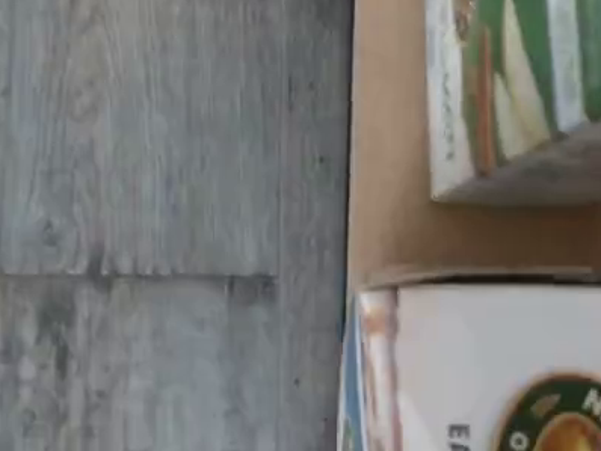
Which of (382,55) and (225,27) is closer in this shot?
(382,55)

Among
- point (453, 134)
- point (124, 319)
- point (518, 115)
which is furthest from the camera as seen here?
point (124, 319)

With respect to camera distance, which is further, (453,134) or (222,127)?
(222,127)

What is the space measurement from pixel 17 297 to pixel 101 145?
7.6 cm

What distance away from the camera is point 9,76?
0.420m

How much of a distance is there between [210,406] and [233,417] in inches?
0.43

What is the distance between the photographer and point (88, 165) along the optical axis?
417mm

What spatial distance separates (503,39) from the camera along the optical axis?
0.217 m

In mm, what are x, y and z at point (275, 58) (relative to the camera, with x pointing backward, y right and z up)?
(-421, -11, 77)

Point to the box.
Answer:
(588, 426)

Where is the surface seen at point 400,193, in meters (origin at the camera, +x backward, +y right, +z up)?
(-0.335, 0.037, 0.012)

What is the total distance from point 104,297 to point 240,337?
0.204 feet

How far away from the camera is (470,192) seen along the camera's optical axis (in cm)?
28.6

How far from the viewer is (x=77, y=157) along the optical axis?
0.417m

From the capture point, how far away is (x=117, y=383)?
0.409 m

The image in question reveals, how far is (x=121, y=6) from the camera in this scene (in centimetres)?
42.3

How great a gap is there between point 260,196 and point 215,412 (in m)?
0.098

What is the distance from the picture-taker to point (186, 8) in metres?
0.423
